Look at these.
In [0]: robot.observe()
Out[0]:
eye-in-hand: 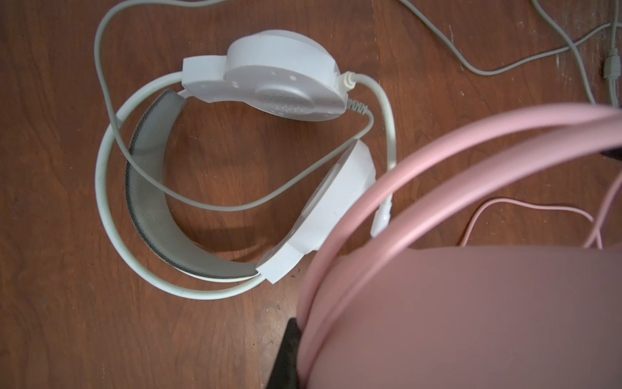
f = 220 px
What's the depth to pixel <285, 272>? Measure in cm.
The photo places pixel <285, 272> at a depth of 18.0 centimeters.
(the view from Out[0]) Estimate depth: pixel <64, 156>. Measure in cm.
Measured from the camera, pixel <64, 156> is 20.8 centimeters away.
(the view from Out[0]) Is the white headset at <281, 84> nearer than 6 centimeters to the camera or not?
no
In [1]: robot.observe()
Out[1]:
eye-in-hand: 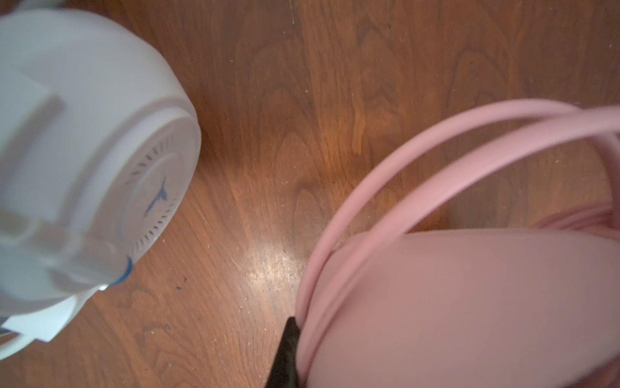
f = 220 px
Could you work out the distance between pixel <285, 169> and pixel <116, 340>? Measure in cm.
distance from pixel <285, 169> to pixel <116, 340> is roughly 17.8 centimeters
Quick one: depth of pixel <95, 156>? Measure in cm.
The camera is separated from pixel <95, 156> by 6.1 centimeters.
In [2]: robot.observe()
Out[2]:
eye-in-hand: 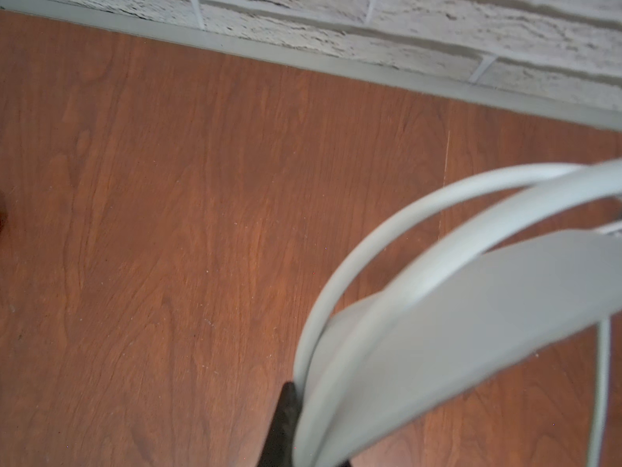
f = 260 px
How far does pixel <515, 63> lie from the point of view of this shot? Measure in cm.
Measured from the camera, pixel <515, 63> is 29.5 centimeters away.
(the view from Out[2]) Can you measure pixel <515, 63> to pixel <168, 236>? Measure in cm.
As the crow flies, pixel <515, 63> to pixel <168, 236> is 39.7 centimeters.
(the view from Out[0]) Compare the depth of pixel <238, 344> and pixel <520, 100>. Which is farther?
Seen from the camera, of pixel <238, 344> and pixel <520, 100> the further one is pixel <520, 100>.
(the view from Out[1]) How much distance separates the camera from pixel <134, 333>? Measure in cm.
The depth of pixel <134, 333> is 16.7 centimeters.
